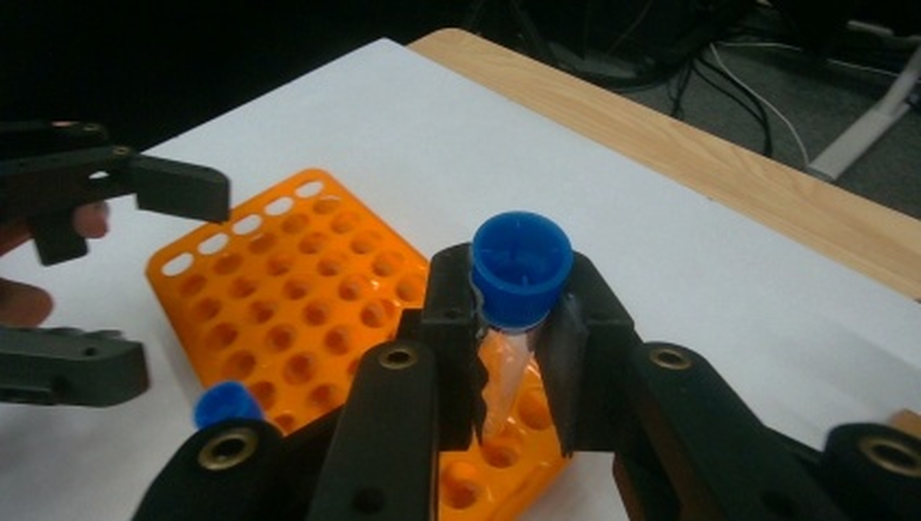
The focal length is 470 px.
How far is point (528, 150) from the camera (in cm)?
38.8
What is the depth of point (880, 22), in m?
1.580
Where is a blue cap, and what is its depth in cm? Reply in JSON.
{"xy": [522, 250], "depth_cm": 9.2}
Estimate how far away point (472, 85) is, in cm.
46.1
